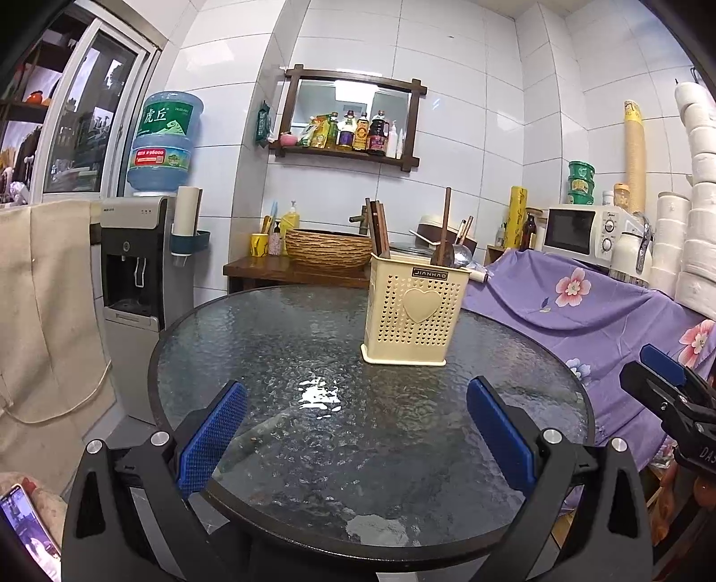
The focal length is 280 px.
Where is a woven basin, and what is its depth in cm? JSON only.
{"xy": [321, 249], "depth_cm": 100.0}
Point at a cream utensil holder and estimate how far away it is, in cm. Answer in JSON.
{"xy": [414, 297], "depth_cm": 37.5}
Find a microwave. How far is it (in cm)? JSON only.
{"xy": [585, 233], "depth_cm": 80.9}
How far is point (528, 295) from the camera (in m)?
0.946
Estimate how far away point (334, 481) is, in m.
0.193
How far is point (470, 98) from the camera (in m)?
1.208
